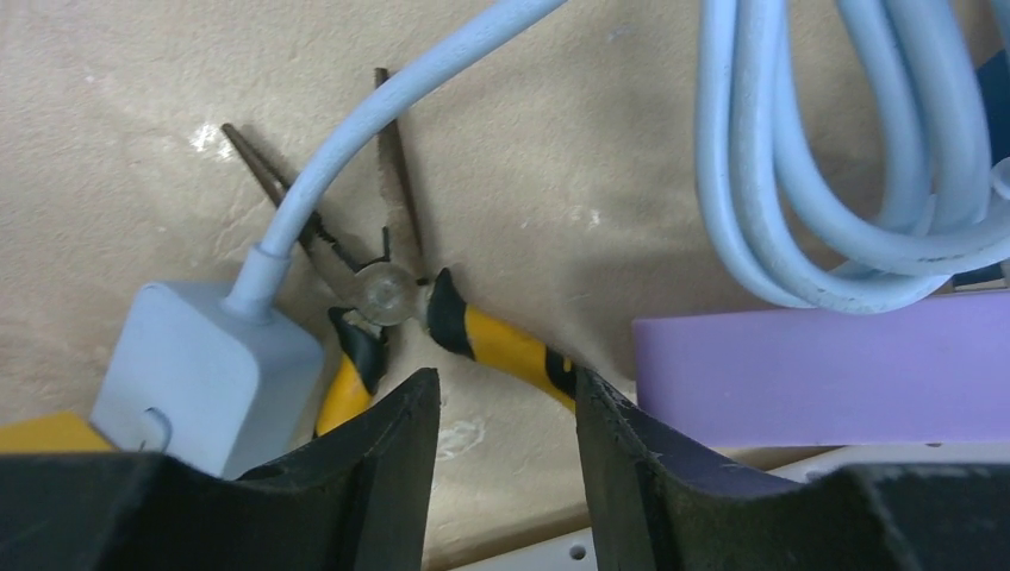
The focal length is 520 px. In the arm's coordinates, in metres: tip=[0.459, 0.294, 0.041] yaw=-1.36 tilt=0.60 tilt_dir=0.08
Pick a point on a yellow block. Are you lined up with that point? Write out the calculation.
Yellow block: pixel (57, 433)
Where the gripper would land, going straight down: (505, 372)
Offset right in the image ~ -0.113 m
Offset up in the image ~ -0.003 m
Image right, in the arm's axes = (cos(yaw), sin(yaw)) = (cos(-1.36), sin(-1.36)) = (0.209, -0.978)
Image up, in the arm's axes = (-sin(yaw), cos(yaw)) = (0.978, 0.209)
Move = offset right * image right + offset up * image up = -0.113 * (0.209, -0.978) + (-0.003) * (0.978, 0.209) = (-0.027, 0.110) m
Goal = tip + move = (0.459, 0.294) + (-0.027, 0.110) = (0.432, 0.404) m
Length of the move = sqrt((-0.027)**2 + 0.110**2) = 0.113 m
Lined up (within 0.02 m)? 0.113 >= 0.02, so no
